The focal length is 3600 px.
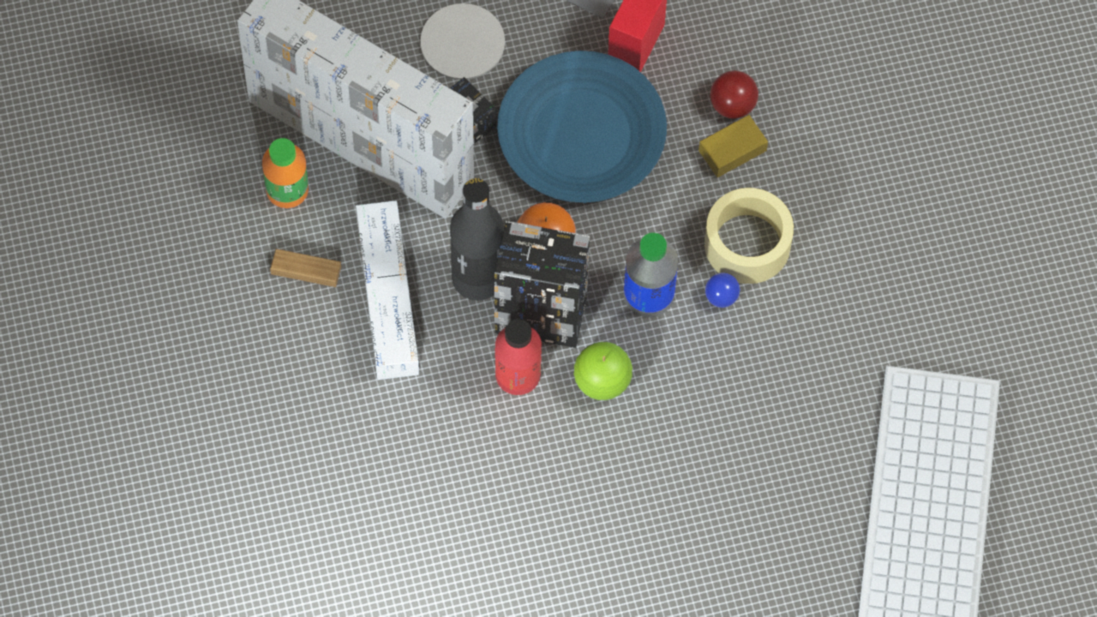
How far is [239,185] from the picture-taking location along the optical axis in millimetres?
4202

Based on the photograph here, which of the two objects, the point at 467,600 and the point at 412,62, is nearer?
the point at 467,600

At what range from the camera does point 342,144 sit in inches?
164.71

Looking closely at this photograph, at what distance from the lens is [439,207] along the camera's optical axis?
4170 millimetres

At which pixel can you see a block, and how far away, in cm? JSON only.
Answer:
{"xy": [733, 146], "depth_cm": 419.9}

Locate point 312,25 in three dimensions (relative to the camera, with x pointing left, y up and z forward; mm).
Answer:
(266, 319, 4058)

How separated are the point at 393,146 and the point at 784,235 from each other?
460mm

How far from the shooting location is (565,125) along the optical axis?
4233mm

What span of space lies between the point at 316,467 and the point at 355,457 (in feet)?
0.148

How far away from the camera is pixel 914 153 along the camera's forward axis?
4.228 m

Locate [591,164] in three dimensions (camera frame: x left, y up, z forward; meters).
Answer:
(-0.051, 0.168, 4.213)

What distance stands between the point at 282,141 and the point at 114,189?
226 millimetres

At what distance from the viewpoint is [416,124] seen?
400.9cm

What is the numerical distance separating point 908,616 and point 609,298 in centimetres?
50.9

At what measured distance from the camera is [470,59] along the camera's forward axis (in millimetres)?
4267

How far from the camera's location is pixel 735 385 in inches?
161.70
